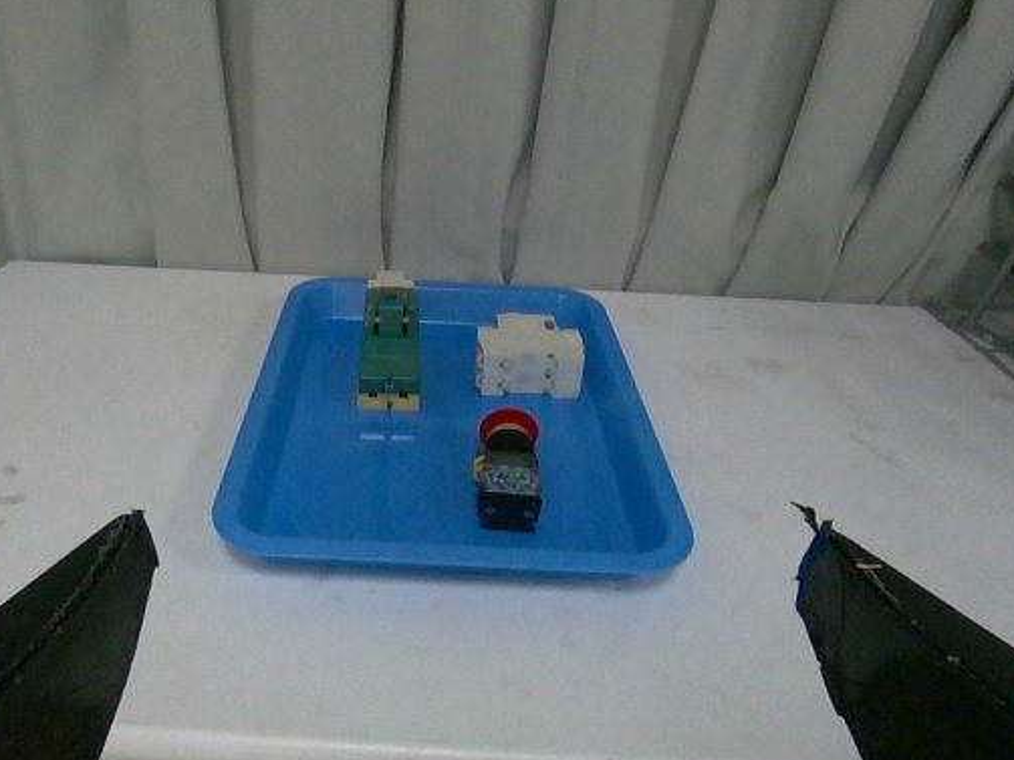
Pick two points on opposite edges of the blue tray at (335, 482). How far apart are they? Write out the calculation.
Real size: about 25.5 cm
Opposite edges: (244, 417), (653, 436)
Apparent size = sqrt((653 - 244)^2 + (436 - 417)^2) = 409 px
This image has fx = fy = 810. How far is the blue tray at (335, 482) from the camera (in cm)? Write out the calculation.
Distance = focal length * real size / apparent size = 810 * 25.5 / 409 = 50.5 cm
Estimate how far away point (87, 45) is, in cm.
63.3
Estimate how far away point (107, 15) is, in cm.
61.9
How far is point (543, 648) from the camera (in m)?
0.404
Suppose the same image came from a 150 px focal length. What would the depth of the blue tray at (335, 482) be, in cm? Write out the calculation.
Distance = focal length * real size / apparent size = 150 * 25.5 / 409 = 9.4 cm
